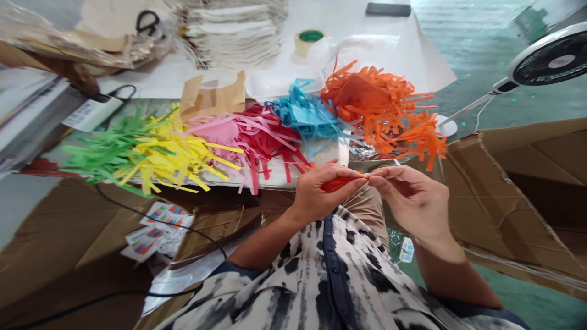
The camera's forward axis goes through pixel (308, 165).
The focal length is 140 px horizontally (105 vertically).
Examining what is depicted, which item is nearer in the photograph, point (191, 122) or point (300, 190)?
point (300, 190)

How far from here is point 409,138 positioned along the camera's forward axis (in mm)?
343

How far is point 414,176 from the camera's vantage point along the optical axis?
0.178 metres

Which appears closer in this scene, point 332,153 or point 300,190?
point 300,190

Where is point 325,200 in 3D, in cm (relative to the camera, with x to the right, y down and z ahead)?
(2.3, 6.3, 19.7)

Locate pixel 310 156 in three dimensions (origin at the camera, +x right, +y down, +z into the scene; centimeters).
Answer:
(0.6, -3.2, 35.2)

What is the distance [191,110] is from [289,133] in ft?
0.892

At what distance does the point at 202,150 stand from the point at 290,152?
215mm

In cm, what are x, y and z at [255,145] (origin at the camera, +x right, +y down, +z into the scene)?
(-12.1, -6.2, 32.9)

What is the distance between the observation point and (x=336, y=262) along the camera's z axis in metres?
0.266

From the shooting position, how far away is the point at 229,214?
0.577 metres

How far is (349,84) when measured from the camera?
32.2cm

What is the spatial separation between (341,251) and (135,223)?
1.189 meters

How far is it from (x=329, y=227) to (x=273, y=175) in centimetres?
27.9

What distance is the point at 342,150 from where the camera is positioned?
387mm

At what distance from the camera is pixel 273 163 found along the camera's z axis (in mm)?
359

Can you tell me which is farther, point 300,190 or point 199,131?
point 199,131

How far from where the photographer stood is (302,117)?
0.322 m

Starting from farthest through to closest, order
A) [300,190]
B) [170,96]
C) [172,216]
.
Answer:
[172,216], [170,96], [300,190]

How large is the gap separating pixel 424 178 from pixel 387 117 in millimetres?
286

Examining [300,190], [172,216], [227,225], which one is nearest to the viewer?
[300,190]

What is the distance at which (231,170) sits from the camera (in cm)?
35.2

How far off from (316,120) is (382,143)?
0.176 m
